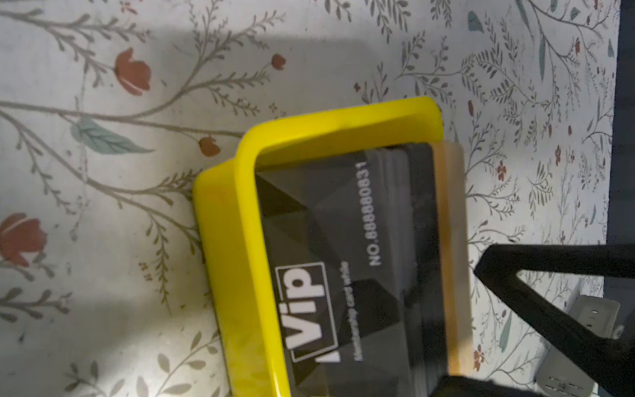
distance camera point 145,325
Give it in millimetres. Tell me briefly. Looks like 105 mm.
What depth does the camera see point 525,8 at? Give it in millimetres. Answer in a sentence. I'd estimate 329 mm.
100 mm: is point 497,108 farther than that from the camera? Yes
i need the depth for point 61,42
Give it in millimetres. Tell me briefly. 89 mm or so.
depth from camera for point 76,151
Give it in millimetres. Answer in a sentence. I'd say 91 mm.
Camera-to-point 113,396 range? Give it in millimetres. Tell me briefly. Around 97 mm.
